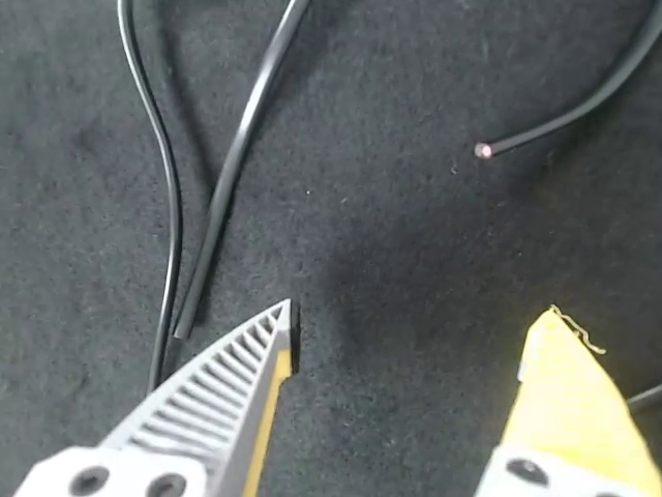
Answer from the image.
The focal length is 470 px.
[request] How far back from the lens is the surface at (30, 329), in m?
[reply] 0.171 meters
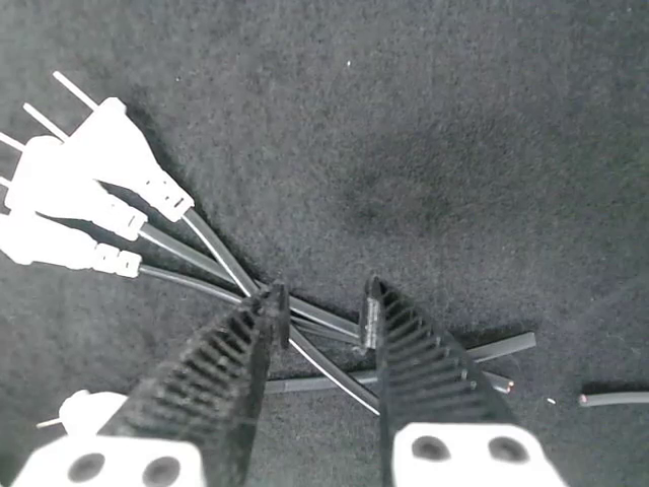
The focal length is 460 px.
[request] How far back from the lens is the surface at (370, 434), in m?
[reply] 0.166 meters
